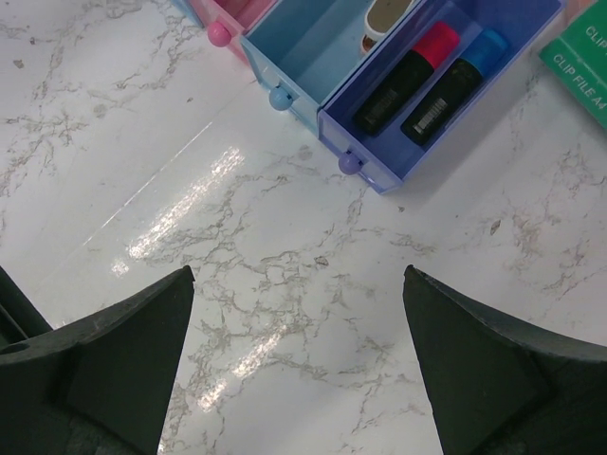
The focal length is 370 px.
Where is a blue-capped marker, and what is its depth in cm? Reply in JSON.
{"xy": [484, 54], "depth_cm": 29.8}
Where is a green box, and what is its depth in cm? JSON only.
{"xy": [576, 56], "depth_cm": 26.8}
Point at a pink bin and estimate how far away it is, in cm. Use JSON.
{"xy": [229, 19], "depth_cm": 25.3}
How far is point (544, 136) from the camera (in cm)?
31.3
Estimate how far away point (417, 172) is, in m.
0.32
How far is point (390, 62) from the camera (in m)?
0.29
